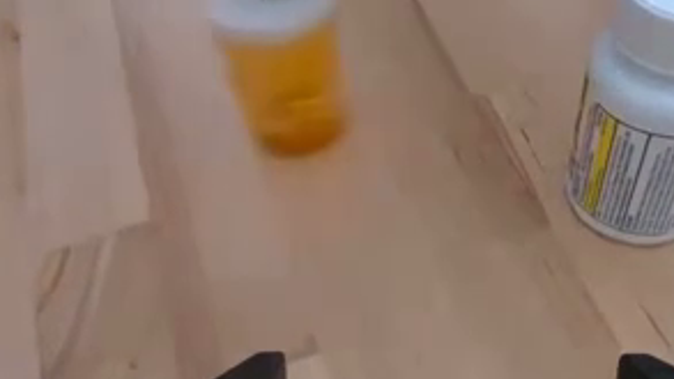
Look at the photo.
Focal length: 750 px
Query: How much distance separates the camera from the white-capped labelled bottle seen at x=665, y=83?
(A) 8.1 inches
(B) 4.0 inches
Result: (A)
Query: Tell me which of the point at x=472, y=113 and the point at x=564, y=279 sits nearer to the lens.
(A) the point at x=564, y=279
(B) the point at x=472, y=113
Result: (A)
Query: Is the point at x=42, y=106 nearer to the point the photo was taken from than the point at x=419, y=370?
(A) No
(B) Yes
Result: (A)
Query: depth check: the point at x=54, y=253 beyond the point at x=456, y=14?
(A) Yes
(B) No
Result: (B)
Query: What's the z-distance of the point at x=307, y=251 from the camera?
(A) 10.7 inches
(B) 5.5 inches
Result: (A)
